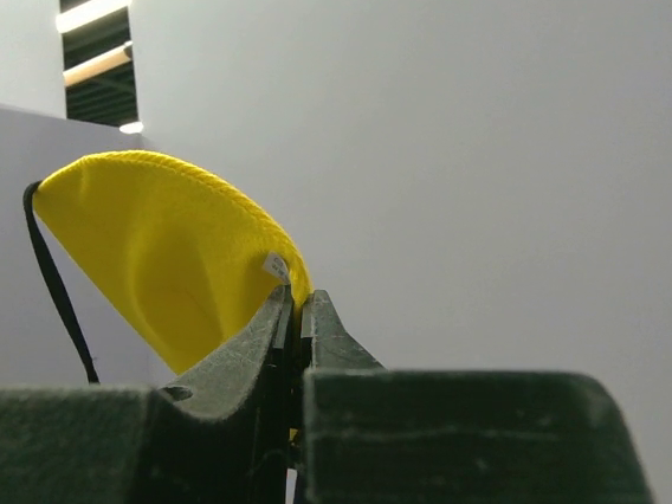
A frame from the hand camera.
[INFO] farther one between pixel (515, 278) and pixel (236, 10): pixel (236, 10)
[INFO] depth to pixel (391, 328): 543 millimeters
[INFO] far object pixel (82, 214) vs pixel (34, 294): pixel (34, 294)
[INFO] pixel (568, 205) range from camera: 452 millimeters
[INFO] pixel (430, 40) camera depth: 510 millimeters
